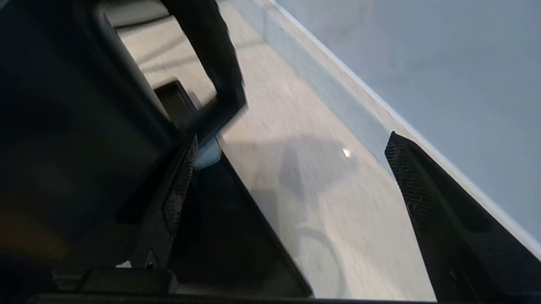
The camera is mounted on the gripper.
<question>Please report the distance between the lens and pixel <449, 135>.
A. 215 millimetres B. 380 millimetres</question>
<answer>A</answer>
<question>Determine whether pixel <269, 90> or pixel <407, 17> is closer to the camera.
A. pixel <407, 17> B. pixel <269, 90></question>
<answer>A</answer>
<question>From where this photo was taken, how far away is pixel <227, 157>?
A. 257 millimetres B. 452 millimetres</question>
<answer>A</answer>
<question>Under 100 millimetres from the camera, pixel <311, 97>?
A. No B. Yes</question>
<answer>A</answer>
